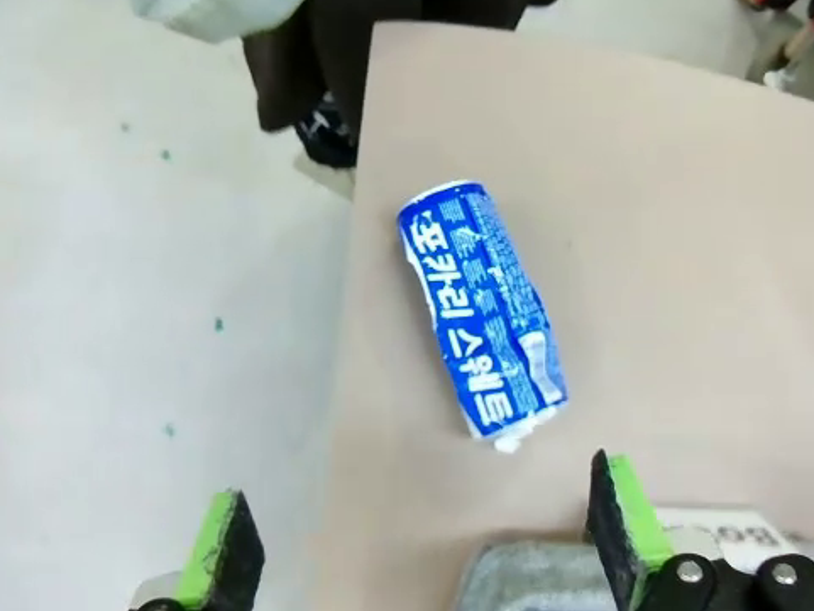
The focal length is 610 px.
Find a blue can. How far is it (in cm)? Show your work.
Position in the image: (486, 315)
Edge pixels: (440, 187), (529, 430)
Apparent size = sqrt((529 - 440)^2 + (430 - 187)^2) = 259 px
Physical size ≈ 13.0 cm
Distance = focal length * physical size / apparent size = 610 * 13.0 / 259 = 30.6 cm
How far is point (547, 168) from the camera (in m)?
0.360
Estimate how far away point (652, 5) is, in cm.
136.5
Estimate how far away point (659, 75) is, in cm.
37.1
